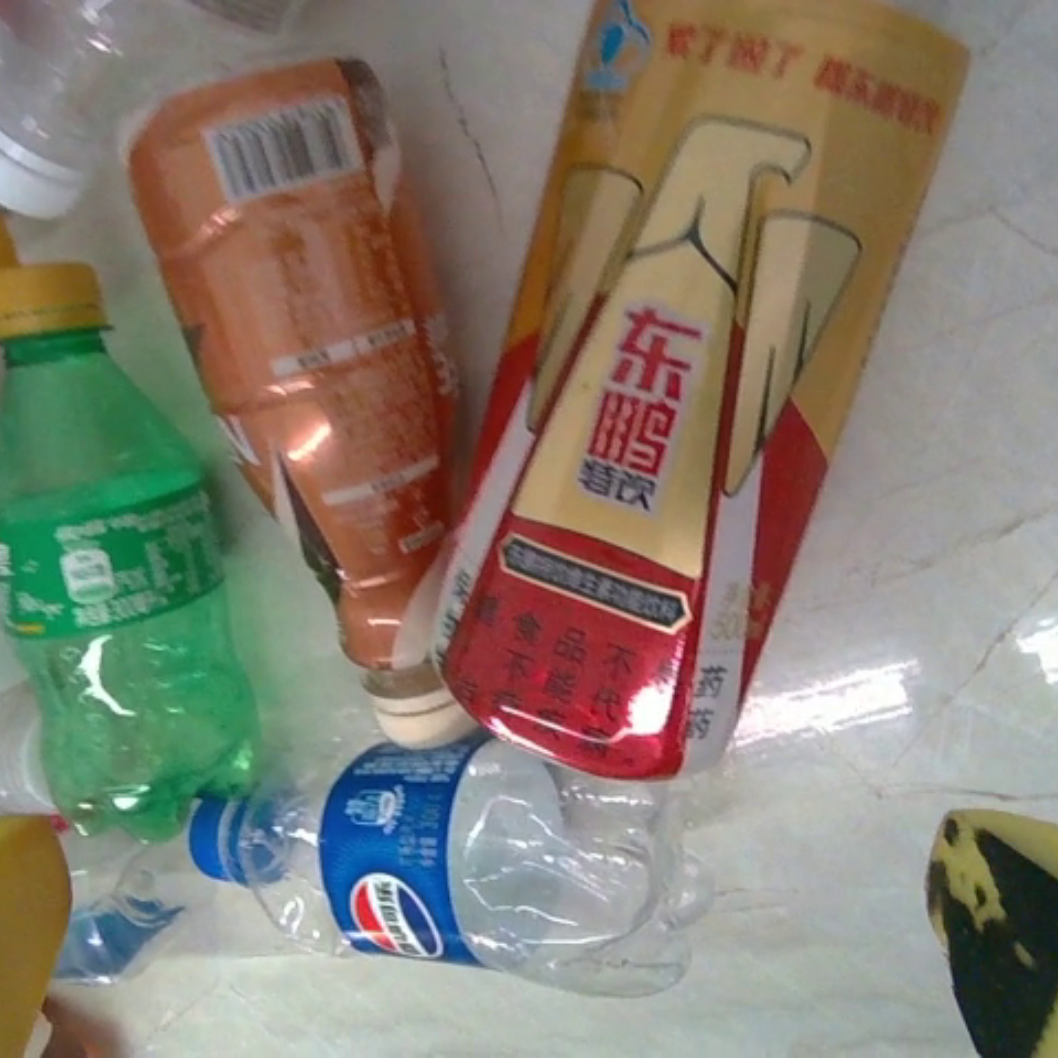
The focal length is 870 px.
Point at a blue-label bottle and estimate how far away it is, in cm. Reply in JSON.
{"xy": [472, 871], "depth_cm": 19.8}
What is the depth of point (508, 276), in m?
0.21
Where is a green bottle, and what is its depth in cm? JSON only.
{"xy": [106, 598], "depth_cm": 22.2}
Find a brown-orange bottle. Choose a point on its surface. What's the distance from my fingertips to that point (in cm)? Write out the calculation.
Where the fingertips would meet: at (495, 858), depth ≈ 9.3 cm
Brown-orange bottle: at (318, 331), depth ≈ 17.6 cm
Ahead = object depth - fingertip depth = 17.6 - 9.3 = 8.3 cm
Right of the fingertips ≈ -3.5 cm
Down from the fingertips ≈ -7.6 cm
Total distance = sqrt(ahead^2 + right^2 + down^2) = sqrt(8.3^2 + (-3.5)^2 + (-7.6)^2) = 11.8 cm
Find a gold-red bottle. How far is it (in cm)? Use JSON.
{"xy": [691, 441], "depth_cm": 14.4}
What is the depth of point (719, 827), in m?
0.24
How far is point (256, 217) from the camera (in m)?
0.17
